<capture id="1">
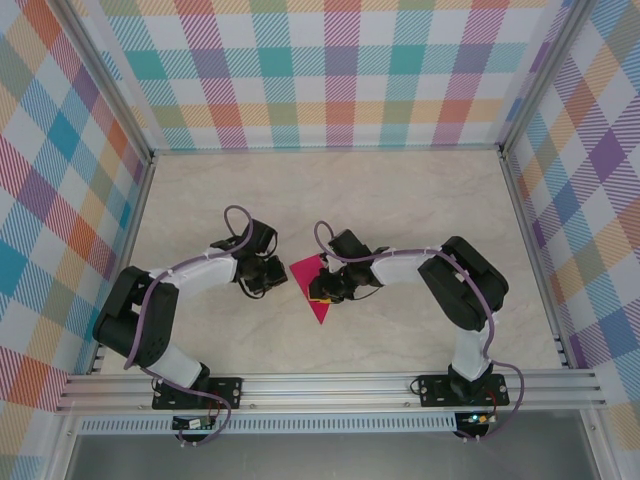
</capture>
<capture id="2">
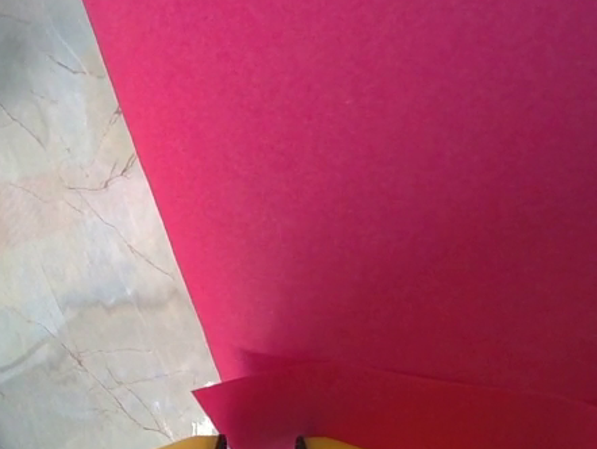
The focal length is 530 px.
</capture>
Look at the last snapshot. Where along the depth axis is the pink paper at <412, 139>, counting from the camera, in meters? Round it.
~0.06 m
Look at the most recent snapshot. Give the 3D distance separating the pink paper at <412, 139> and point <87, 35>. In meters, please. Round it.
~0.07 m
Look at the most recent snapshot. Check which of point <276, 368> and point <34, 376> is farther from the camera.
Point <34, 376>
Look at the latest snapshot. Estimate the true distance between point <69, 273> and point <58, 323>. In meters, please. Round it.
~0.03 m
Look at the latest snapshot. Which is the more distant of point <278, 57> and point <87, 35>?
Point <87, 35>
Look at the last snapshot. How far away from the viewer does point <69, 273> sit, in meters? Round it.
~0.14 m
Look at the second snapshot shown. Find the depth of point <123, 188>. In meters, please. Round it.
~0.11 m
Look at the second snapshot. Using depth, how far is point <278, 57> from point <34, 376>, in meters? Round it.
~0.17 m
